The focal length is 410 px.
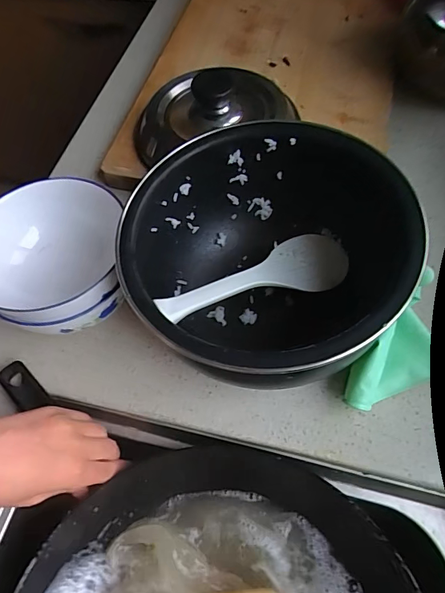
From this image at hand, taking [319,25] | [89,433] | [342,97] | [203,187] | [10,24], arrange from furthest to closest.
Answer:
1. [10,24]
2. [319,25]
3. [342,97]
4. [203,187]
5. [89,433]

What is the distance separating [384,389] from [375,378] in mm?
39

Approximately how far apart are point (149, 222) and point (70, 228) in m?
0.078

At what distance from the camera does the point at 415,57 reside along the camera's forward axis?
1.848ft

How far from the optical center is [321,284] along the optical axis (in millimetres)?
395

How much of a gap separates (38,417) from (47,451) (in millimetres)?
28

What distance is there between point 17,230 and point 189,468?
0.886 feet

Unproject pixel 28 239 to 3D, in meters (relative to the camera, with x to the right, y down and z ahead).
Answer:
(-0.179, -0.052, 0.380)

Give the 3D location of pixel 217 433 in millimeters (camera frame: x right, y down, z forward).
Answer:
(-5, 123, 371)

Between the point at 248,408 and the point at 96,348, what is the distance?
160 millimetres

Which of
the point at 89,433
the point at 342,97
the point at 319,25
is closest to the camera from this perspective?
the point at 89,433

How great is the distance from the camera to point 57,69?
1.075 metres

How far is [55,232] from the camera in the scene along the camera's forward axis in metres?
0.385

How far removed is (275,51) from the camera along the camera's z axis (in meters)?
0.603

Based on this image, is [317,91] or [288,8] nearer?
[317,91]

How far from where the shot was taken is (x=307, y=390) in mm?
378

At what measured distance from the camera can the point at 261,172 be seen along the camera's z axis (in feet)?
1.360

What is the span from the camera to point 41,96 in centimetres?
122.0

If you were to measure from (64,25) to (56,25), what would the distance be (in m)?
0.026

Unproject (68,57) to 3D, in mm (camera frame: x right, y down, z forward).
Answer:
(-376, -584, 1007)

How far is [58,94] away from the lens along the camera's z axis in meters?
1.188

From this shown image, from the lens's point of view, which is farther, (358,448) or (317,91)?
(317,91)

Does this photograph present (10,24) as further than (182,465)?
Yes
